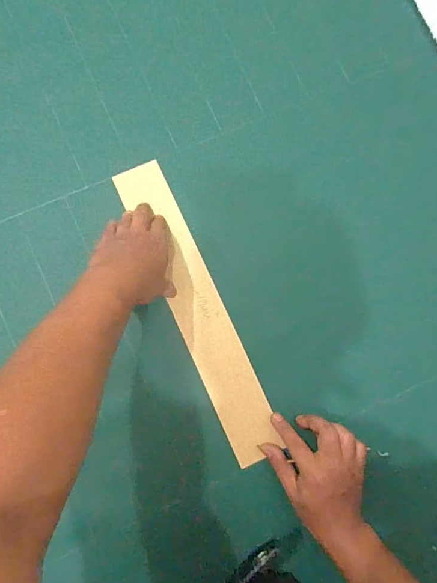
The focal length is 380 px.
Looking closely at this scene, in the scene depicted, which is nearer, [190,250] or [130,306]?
[130,306]

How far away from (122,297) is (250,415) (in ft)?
0.80

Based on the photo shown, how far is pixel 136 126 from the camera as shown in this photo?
0.55m

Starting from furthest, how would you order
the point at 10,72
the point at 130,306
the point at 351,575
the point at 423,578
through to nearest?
the point at 10,72
the point at 423,578
the point at 351,575
the point at 130,306

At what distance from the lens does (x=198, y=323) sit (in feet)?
1.60

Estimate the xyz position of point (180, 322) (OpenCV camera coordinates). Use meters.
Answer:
(-0.049, 0.040, 0.483)

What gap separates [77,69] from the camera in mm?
567

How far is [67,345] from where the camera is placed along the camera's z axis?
26.6 cm

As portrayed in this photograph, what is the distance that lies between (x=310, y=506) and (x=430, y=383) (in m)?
0.38

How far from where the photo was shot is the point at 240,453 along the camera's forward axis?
1.524 ft

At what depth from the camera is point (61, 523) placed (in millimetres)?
419

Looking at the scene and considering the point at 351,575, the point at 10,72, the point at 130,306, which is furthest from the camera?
the point at 10,72

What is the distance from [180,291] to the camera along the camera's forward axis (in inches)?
19.30

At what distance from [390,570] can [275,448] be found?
0.16m

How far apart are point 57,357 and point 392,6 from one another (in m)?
0.68

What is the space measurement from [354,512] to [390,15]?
68.2 cm

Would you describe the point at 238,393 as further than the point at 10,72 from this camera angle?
No

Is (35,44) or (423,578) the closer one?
(423,578)

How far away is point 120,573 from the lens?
41.1 centimetres

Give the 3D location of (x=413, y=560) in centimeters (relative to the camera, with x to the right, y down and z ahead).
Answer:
(27.0, 37.4, 52.4)

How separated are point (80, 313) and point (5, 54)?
533 mm

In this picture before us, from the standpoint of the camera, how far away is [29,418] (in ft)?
0.69

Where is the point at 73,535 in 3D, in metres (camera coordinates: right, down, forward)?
(-0.167, 0.281, 0.417)
